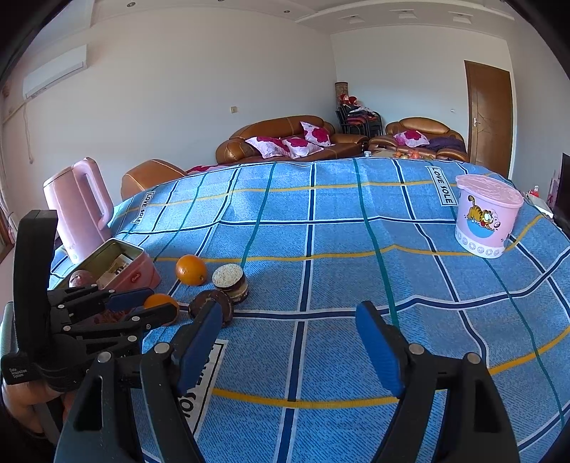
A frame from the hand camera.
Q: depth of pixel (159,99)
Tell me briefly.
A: About 166.5 cm from the camera.
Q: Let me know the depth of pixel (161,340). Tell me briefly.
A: 17.2 cm from the camera.
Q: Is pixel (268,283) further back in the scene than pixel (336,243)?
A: Nope.
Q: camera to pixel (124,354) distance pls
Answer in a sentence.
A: It's roughly 9.6 cm from the lens.
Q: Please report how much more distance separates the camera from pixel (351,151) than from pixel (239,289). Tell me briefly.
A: By about 254.3 cm.
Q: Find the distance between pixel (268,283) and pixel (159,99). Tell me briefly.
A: Roughly 255.6 cm.
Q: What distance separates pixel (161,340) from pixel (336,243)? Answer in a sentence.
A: The distance is about 22.2 cm.
